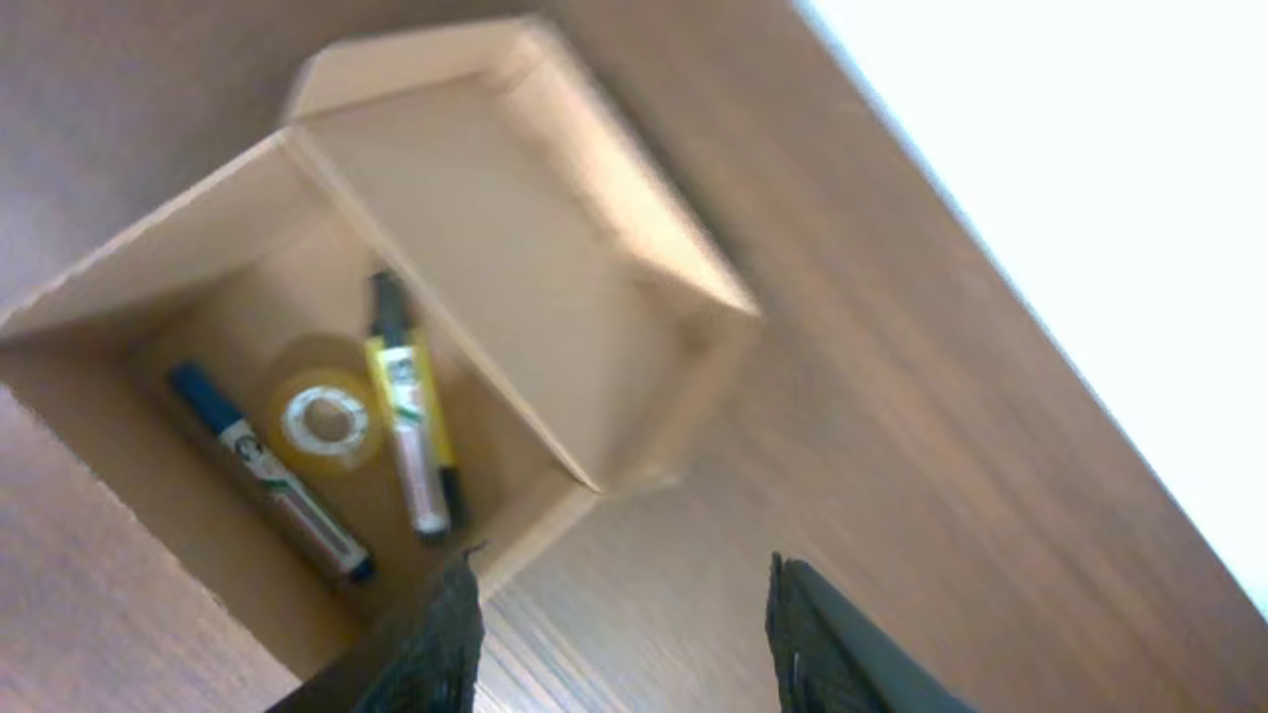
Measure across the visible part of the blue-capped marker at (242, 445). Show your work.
Actual size ≈ 14.0 cm
Edges: (175, 371), (364, 579)
Size in pixels = √((364 − 175)² + (579 − 371)²) = 281 px
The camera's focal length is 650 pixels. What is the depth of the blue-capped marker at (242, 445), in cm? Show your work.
Depth = focal length × actual size / size in pixels = 650 × 14.0 / 281 = 32.4 cm
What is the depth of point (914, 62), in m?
0.397
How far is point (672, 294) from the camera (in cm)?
37.9
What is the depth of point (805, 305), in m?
0.418
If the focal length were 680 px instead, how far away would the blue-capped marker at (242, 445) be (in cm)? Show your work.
Depth = focal length × actual size / size in pixels = 680 × 14.0 / 281 = 33.9 cm
